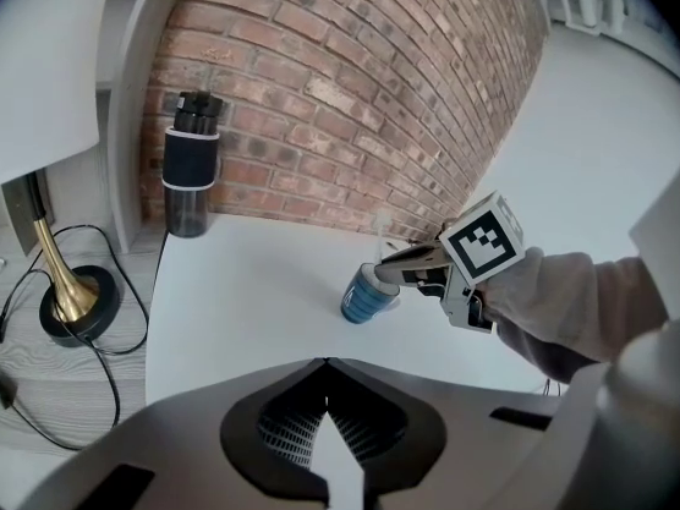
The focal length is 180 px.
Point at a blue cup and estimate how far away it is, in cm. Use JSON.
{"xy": [363, 296], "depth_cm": 28.3}
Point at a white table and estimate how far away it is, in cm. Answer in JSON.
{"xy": [230, 317], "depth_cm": 23.9}
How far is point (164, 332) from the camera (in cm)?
17.9
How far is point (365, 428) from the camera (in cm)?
6.6
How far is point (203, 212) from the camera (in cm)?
30.8
